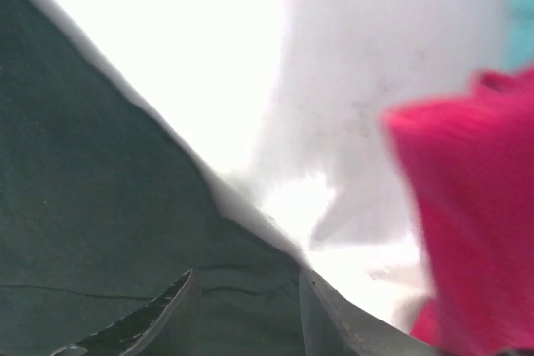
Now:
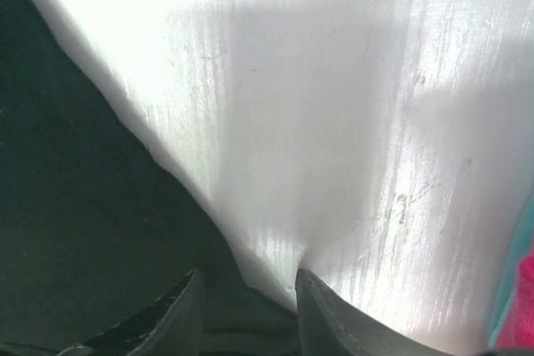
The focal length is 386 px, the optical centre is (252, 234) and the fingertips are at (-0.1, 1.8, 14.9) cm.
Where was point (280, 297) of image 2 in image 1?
[266, 231]
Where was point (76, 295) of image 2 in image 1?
[91, 238]
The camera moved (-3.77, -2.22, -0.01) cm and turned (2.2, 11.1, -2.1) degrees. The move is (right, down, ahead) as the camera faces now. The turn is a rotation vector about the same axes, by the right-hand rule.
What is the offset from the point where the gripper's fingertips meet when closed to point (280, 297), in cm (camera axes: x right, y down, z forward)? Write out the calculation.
Match in image 1: (266, 231)
Lens distortion: small
Corrected for the turn = (266, 231) rotated by (-2.2, -11.1, 2.1) degrees = (191, 245)
Shift in x = 191 - 280 = -89 px
Pixels from centre = 191 - 252 = -61 px
Depth = (focal length * move right - pixels from centre * move ahead) / shift = (386 * (-3.77) - (-61) * (-0.01)) / (-89) = (-1455.22 - 0.61) / (-89) = -1455.83 / (-89) = 16.4 cm
Right of the camera = (x - centre x) * depth / focal length = (280 - 252) * 16.4 / 386 = 1.2 cm
Down from the camera = (y - centre y) * depth / focal length = (297 - 234) * 16.4 / 386 = 2.7 cm
From the fingertips = (right, down, depth) - fingertips = (1.2, 2.7, 16.4) - (-0.1, 1.8, 14.9) = (1.3, 0.9, 1.5) cm
Between the fingers? maybe
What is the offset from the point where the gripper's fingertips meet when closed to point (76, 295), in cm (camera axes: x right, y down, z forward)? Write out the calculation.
Match in image 1: (91, 238)
Lens distortion: small
Corrected for the turn = (91, 238) rotated by (-2.2, -11.1, 2.1) degrees = (-6, 246)
Shift in x = -6 - 76 = -82 px
Pixels from centre = -6 - 252 = -258 px
Depth = (focal length * move right - pixels from centre * move ahead) / shift = (386 * (-3.77) - (-258) * (-0.01)) / (-82) = (-1455.22 - 2.58) / (-82) = -1457.8 / (-82) = 17.8 cm
Right of the camera = (x - centre x) * depth / focal length = (76 - 252) * 17.8 / 386 = -8.1 cm
Down from the camera = (y - centre y) * depth / focal length = (295 - 234) * 17.8 / 386 = 2.8 cm
From the fingertips = (right, down, depth) - fingertips = (-8.1, 2.8, 17.8) - (-0.1, 1.8, 14.9) = (-8.0, 1.0, 2.9) cm
Between the fingers? no
